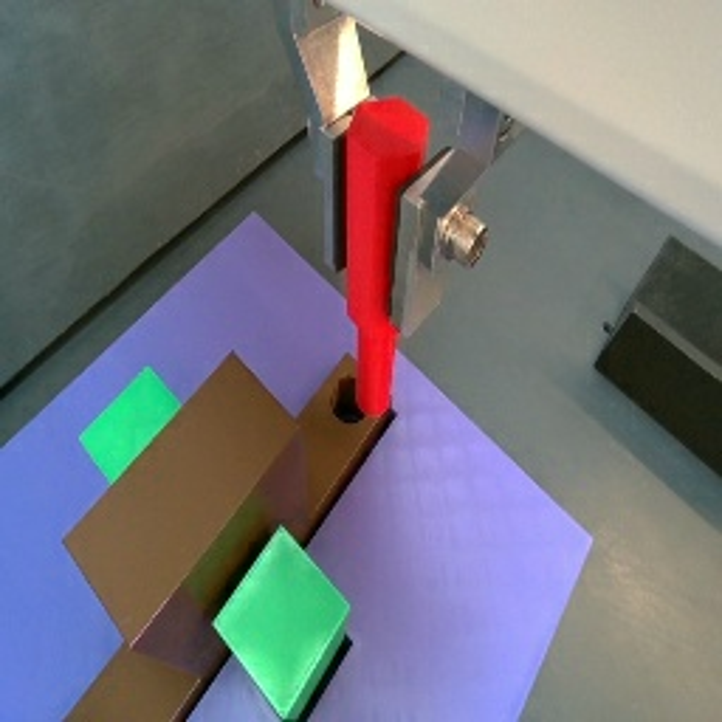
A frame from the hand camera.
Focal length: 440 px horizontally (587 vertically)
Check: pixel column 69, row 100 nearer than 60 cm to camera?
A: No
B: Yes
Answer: B
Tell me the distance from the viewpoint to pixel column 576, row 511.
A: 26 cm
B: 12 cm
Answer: A
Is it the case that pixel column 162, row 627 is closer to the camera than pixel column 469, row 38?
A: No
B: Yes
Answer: A
